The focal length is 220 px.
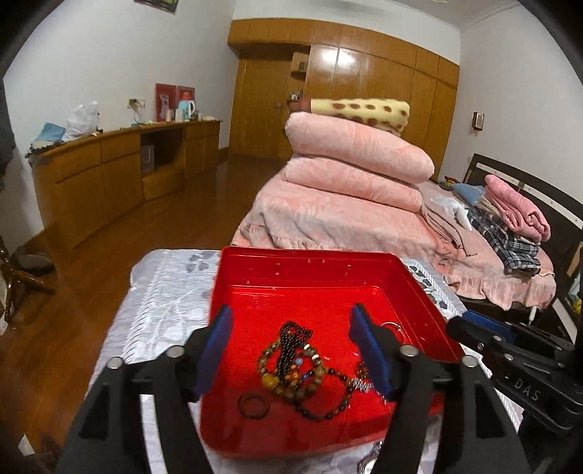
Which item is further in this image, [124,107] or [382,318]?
[124,107]

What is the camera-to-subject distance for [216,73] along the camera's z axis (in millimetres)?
2404

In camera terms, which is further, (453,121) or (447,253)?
(453,121)

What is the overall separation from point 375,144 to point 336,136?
0.520 ft

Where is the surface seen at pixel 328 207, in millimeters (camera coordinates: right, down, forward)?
(129, -144, 777)

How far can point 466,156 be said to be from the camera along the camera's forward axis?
2.062 meters

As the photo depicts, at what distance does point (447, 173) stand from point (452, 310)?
10.590 ft

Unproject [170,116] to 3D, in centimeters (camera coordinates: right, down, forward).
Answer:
(-113.0, -123.2, 159.3)

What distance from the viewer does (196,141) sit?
6.458 feet

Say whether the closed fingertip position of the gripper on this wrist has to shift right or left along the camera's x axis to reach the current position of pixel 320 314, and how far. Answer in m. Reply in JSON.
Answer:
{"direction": "right", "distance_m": 0.038}

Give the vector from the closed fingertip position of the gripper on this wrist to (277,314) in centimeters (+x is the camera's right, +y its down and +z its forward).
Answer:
(-1.7, 4.9, 14.4)

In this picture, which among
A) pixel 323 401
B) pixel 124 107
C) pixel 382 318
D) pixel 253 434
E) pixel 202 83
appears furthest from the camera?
pixel 202 83

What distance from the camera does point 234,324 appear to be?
25.0 centimetres

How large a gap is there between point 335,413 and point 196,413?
130 mm

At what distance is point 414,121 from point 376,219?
286.0 cm

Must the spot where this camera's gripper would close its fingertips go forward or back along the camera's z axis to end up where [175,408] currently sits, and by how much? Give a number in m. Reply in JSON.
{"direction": "back", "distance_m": 0.086}

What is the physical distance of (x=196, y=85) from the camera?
83.85 inches

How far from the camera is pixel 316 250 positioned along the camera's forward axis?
0.290 meters

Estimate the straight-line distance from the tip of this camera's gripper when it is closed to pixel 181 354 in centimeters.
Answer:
7.4

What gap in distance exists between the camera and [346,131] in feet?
2.508

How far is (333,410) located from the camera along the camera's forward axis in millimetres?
172

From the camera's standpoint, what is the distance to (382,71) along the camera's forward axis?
2219 millimetres

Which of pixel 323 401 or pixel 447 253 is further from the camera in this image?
pixel 447 253

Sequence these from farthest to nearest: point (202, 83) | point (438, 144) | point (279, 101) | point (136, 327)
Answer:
point (279, 101) → point (438, 144) → point (202, 83) → point (136, 327)

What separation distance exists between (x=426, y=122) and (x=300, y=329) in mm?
3552

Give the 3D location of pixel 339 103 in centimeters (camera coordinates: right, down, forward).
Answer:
(19.9, -60.4, 77.8)

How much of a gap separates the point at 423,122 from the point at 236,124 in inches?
120.52
